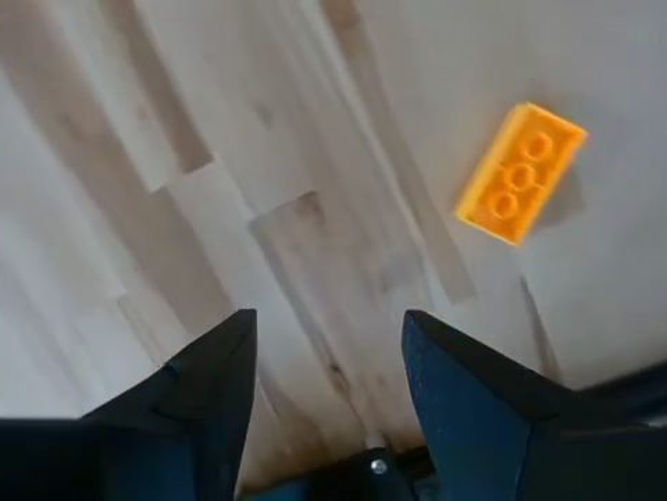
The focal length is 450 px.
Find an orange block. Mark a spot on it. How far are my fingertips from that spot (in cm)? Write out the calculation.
Where the fingertips would meet: pixel (338, 334), depth ≈ 11.0 cm
Orange block: pixel (538, 139), depth ≈ 22.2 cm
Ahead = object depth − fingertip depth = 22.2 − 11.0 = 11.2 cm
Right of the fingertips ≈ 11.0 cm
Down from the fingertips ≈ -7.6 cm
Total distance = √(ahead² + right² + down²) = √(11.2² + 11.0² + (-7.6)²) = 17.4 cm
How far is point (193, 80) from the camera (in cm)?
24.9
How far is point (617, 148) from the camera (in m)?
0.239
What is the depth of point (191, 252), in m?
0.274
